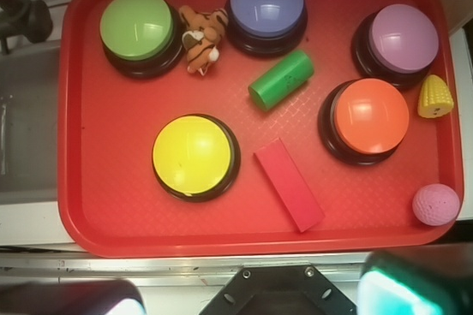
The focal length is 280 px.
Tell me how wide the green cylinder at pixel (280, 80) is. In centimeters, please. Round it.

approximately 3 centimeters

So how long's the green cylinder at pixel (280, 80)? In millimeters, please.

approximately 67 millimeters

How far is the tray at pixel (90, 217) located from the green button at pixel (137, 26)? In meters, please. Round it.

approximately 0.20 meters

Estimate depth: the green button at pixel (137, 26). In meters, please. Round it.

approximately 0.26 meters

